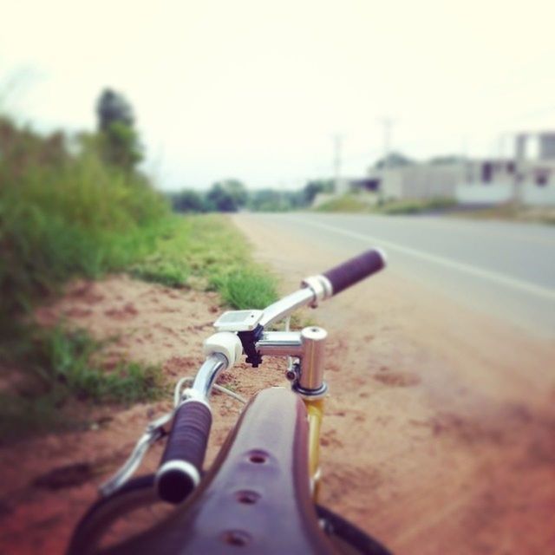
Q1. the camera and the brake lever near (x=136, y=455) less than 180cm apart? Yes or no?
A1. yes

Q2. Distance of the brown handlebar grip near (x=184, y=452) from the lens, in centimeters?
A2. 83.4cm

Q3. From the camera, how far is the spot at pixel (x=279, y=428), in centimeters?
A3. 96.1cm

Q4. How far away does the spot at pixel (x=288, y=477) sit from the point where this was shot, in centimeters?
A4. 89.0cm

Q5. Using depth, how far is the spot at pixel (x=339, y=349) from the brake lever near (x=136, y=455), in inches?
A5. 17.0in

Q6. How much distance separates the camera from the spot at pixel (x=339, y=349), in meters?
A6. 1.262m

